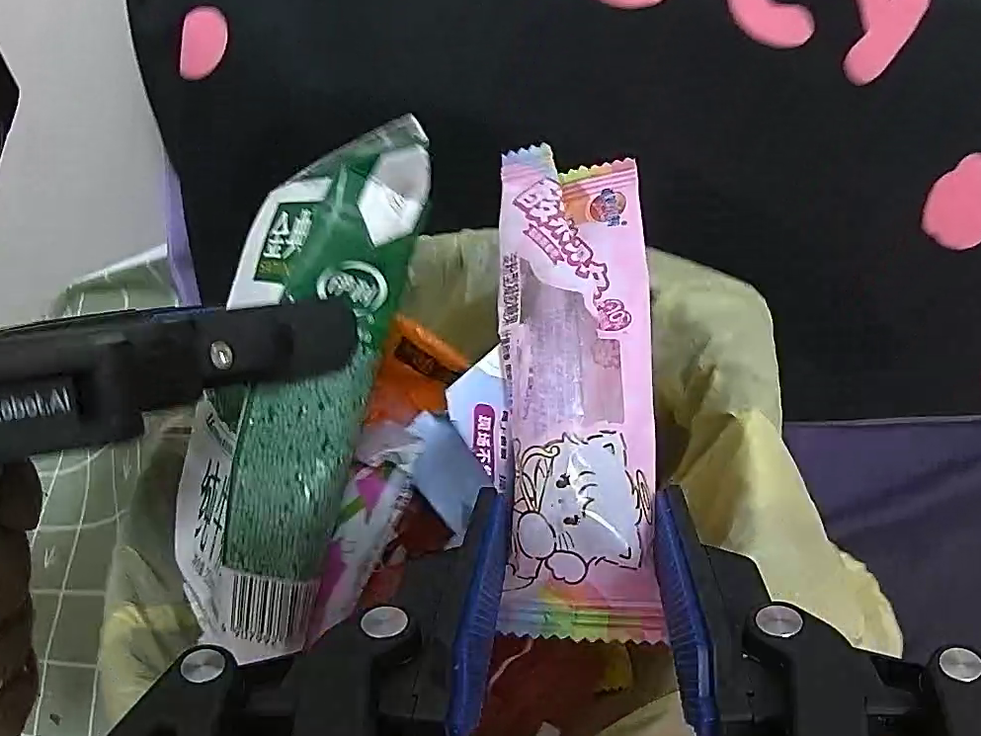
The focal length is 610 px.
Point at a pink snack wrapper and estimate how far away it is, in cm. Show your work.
Pixel: (575, 273)
Edge pixels: (505, 393), (652, 394)
Apparent size = √((652 - 505)² + (394 - 393)²) = 147 px
Physical size ≈ 3.1 cm
Depth = focal length · physical size / apparent size = 610 · 3.1 / 147 = 12.9 cm
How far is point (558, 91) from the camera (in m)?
0.241
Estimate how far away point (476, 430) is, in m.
0.126
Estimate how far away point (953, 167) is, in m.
0.292
